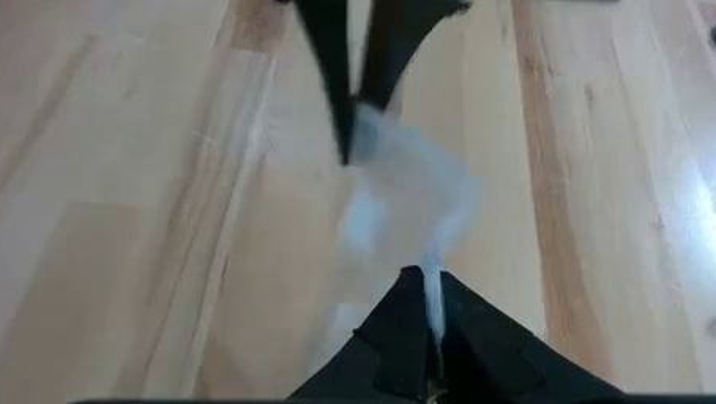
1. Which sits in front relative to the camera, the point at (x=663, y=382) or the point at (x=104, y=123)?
The point at (x=663, y=382).
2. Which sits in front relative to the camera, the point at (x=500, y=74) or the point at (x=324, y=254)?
The point at (x=324, y=254).
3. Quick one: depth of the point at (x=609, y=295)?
30.2 centimeters.
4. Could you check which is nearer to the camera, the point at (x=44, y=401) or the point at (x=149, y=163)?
The point at (x=44, y=401).
